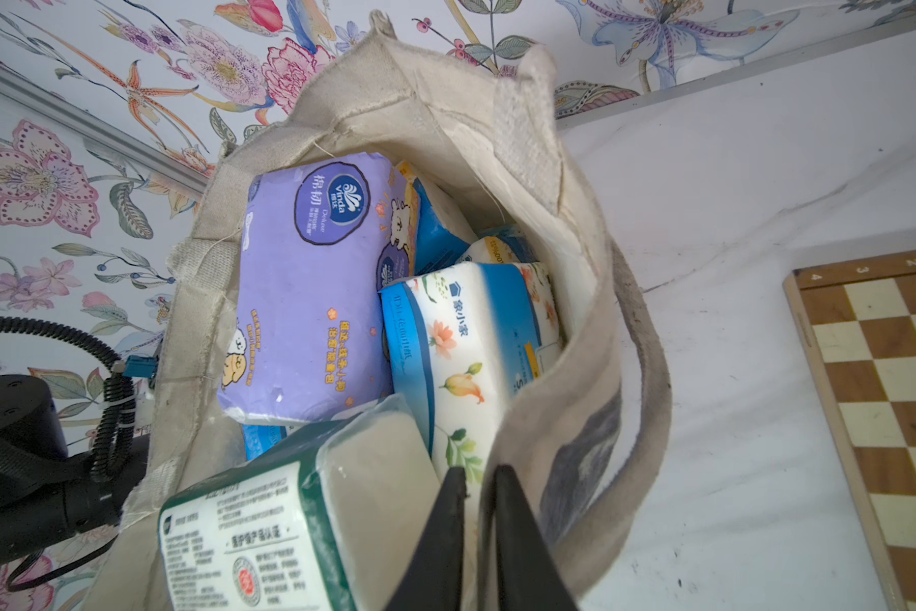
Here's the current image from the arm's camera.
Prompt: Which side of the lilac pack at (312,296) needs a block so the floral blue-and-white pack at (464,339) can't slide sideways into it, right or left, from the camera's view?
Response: right

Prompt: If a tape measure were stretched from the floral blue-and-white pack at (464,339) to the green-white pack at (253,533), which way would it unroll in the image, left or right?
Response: left

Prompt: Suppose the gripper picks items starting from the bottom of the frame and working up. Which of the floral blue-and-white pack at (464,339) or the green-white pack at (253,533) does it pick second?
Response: the floral blue-and-white pack

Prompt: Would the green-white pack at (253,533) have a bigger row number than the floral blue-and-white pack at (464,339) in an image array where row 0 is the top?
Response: yes

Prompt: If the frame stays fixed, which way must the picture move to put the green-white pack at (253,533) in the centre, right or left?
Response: right

